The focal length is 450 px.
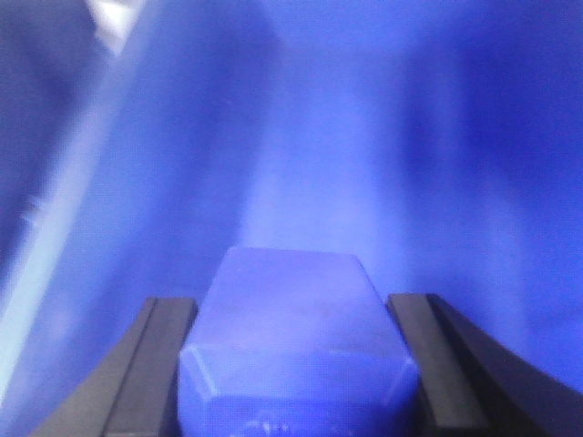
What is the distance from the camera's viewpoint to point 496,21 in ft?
1.545

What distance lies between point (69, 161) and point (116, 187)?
3.8 cm

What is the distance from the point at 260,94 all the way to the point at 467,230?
25.0 centimetres

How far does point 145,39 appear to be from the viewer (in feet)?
1.060

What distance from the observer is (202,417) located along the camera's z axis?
76mm

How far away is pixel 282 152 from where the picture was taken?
1.483 ft

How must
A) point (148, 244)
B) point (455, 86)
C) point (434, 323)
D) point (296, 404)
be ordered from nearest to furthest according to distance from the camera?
point (296, 404) → point (434, 323) → point (148, 244) → point (455, 86)

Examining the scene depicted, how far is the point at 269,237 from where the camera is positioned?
16.32 inches

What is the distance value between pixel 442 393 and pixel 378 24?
47.2cm

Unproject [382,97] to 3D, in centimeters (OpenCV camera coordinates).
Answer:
(9.5, -11.3, 47.9)

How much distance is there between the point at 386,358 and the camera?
0.078m

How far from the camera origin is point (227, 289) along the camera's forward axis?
0.101 m

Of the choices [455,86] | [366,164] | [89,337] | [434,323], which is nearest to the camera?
[434,323]

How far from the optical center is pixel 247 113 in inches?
18.62

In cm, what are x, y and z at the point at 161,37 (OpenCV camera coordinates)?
(-10.0, -12.9, 34.9)

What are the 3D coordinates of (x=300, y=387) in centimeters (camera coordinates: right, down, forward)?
(0.1, 3.1, 7.6)

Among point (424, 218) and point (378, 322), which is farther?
point (424, 218)

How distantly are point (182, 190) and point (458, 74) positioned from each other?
0.316 metres

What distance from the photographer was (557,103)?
370 millimetres

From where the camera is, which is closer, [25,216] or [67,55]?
[25,216]

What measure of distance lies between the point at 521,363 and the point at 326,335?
3.5 centimetres

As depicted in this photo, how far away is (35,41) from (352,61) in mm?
312

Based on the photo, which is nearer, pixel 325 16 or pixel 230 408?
pixel 230 408
